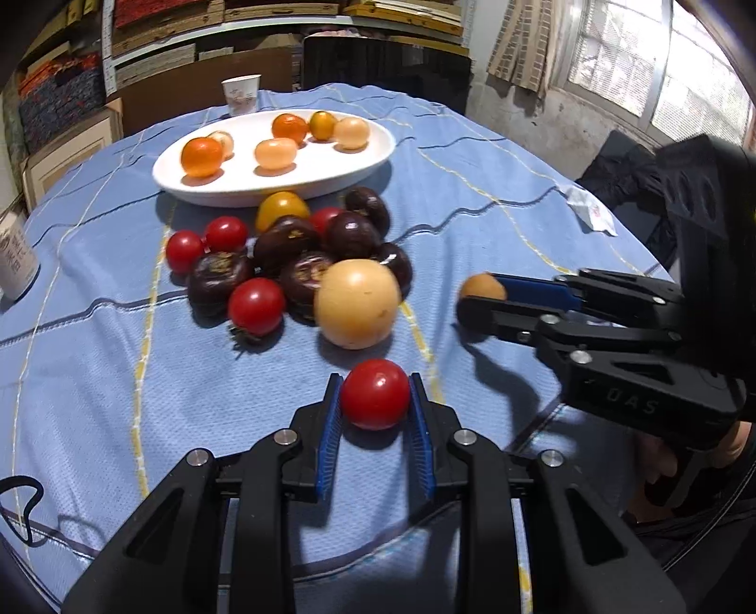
Q: Does the red tomato at pixel [376, 395] measure wider than 1 centimetre across?
A: Yes
Q: Camera-to-red tomato at pixel [376, 395] range? Reply in plain English.
A: The range from the camera to the red tomato at pixel [376, 395] is 10.3 centimetres.
Q: At what distance from the camera does the counter at pixel [473, 199] appear? Reply in plain English.
A: The depth at the counter at pixel [473, 199] is 26.4 centimetres.
